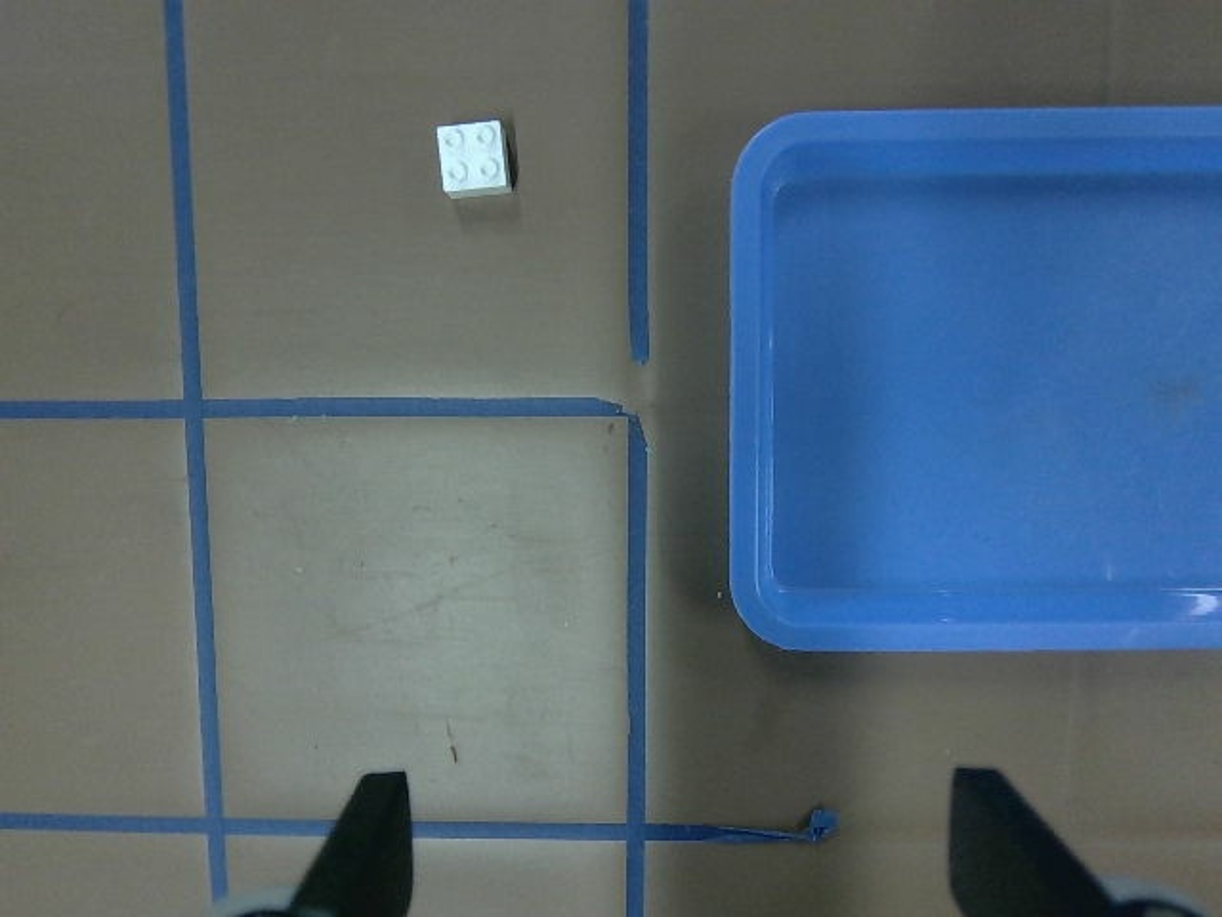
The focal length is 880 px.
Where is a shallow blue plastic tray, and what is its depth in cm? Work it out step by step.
Location: (978, 310)
Edge pixels: (976, 111), (976, 648)
Span in the image = 648 - 111 = 537 px
Real span ≈ 26.4 cm
Depth = focal length · real span / span in the image = 880 · 26.4 / 537 = 43.3 cm
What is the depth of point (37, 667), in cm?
50.2
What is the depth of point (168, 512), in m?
0.489
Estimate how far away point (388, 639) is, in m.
0.493
